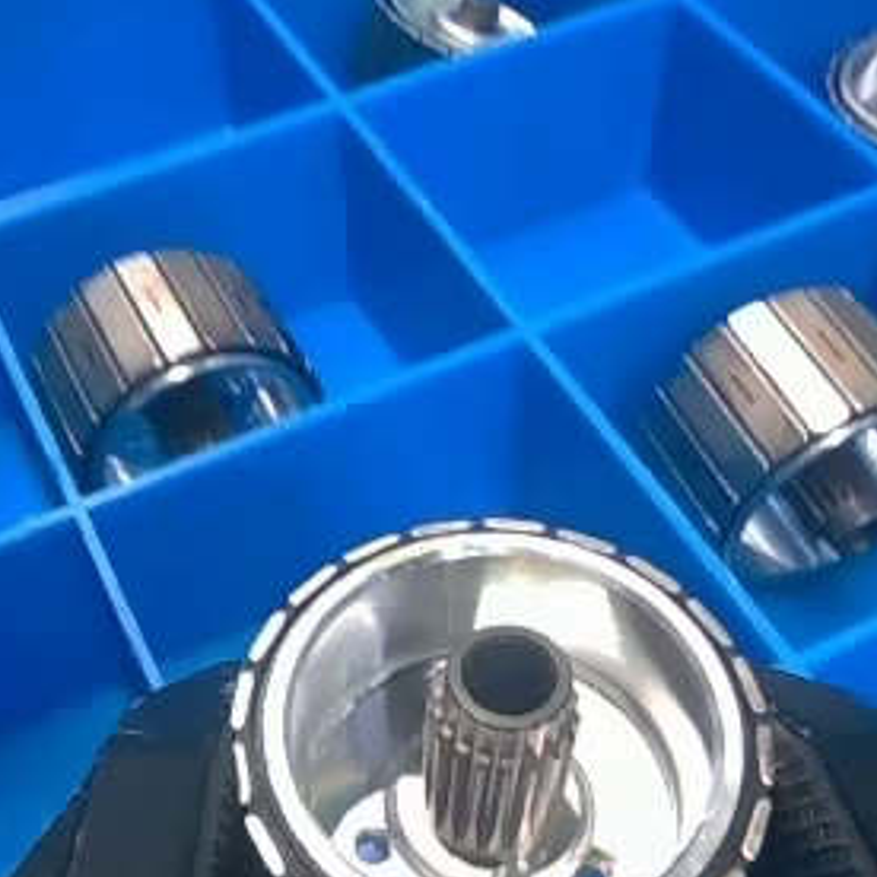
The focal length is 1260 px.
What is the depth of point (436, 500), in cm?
15.1
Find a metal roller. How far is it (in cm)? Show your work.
Pixel: (497, 783)
Edge pixels: (244, 819), (768, 785)
Size in pixels = sqrt((768 - 244)^2 + (819 - 785)^2) = 525 px
Real size: about 3.4 cm
Distance from the camera = focal length * real size / size in pixels = 1260 * 3.4 / 525 = 8.2 cm
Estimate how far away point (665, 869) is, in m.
0.079
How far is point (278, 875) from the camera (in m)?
0.077
